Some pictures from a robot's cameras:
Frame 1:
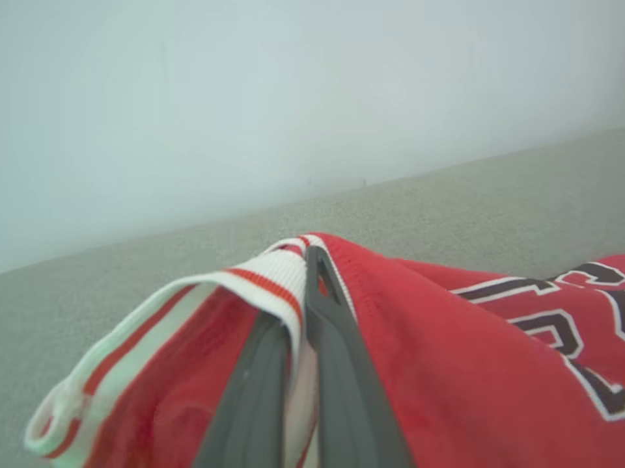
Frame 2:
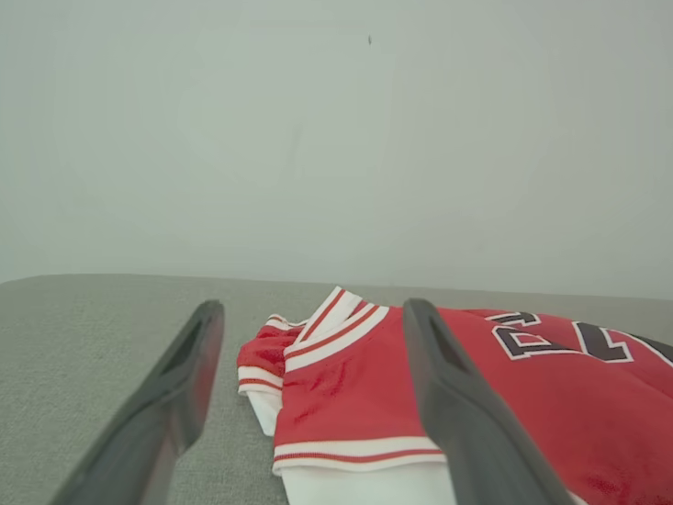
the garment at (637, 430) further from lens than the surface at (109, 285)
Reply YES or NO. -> NO.
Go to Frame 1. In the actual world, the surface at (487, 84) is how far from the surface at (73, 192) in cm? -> Roughly 60.9cm.
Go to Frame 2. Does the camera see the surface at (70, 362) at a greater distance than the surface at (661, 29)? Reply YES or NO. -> NO.
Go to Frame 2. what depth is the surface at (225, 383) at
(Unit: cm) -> It's about 29.7cm away.
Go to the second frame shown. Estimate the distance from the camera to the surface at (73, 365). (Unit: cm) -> About 31.0cm.
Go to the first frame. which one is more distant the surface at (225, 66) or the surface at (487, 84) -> The surface at (487, 84) is more distant.
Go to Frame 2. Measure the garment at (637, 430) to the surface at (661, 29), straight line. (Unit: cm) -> Roughly 53.4cm.
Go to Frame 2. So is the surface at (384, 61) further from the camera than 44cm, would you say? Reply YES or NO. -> YES.
